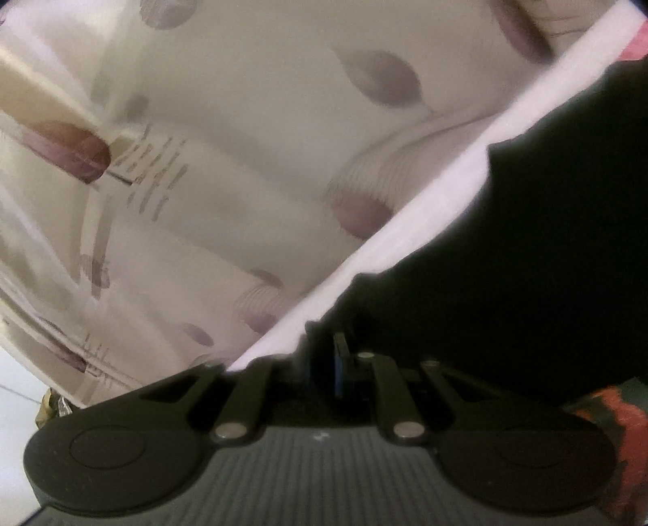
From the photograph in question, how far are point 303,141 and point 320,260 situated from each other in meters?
0.124

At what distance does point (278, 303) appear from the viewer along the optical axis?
36.6 cm

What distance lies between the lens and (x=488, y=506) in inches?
1.43

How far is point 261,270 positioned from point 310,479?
0.988 feet

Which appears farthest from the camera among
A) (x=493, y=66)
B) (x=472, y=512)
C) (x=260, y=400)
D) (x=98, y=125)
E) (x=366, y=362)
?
(x=98, y=125)

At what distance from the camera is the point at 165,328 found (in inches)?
16.85

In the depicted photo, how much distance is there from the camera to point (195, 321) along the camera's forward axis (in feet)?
1.342

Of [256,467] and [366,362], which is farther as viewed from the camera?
[366,362]

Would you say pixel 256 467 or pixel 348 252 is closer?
pixel 256 467

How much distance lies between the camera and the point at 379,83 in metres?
0.209

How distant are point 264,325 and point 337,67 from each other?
0.317m

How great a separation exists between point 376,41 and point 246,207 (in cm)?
20.3

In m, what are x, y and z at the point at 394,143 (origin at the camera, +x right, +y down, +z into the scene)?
(0.056, -0.121, 0.241)

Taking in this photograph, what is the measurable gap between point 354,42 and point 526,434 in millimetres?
273

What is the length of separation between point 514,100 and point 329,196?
7.87 inches

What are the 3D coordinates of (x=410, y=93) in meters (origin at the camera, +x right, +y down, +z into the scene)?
(0.067, -0.157, 0.211)

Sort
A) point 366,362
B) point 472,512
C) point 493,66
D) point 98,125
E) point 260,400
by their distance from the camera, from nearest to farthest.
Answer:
point 472,512 < point 260,400 < point 366,362 < point 493,66 < point 98,125

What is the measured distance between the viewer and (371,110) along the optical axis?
224mm

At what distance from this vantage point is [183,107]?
26.0 cm

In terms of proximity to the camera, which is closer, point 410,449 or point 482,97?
point 410,449

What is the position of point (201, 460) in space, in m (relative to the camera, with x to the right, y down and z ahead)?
(-0.025, 0.035, 0.048)

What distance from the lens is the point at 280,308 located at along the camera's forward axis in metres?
0.372

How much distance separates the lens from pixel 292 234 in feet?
0.994
